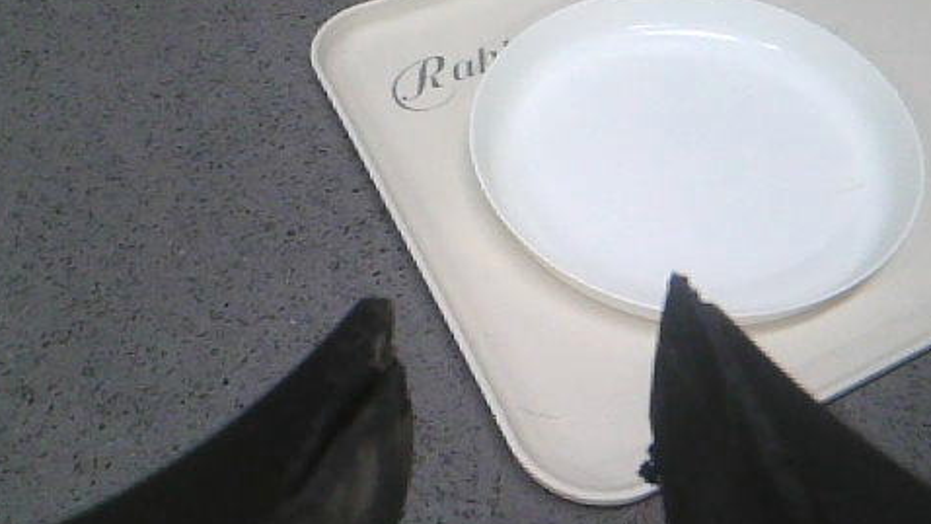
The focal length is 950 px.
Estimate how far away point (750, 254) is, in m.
0.37
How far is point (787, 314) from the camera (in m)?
0.35
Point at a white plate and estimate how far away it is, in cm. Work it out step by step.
Position in the image: (698, 133)
Opposite edges: (469, 144), (922, 163)
Span in pixels = √((922 − 469)² + (163 − 144)²) = 453 px
Physical span ≈ 18.4 cm
Depth = focal length × physical span ÷ span in pixels = 950 × 18.4 ÷ 453 = 38.6 cm
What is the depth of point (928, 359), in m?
0.34
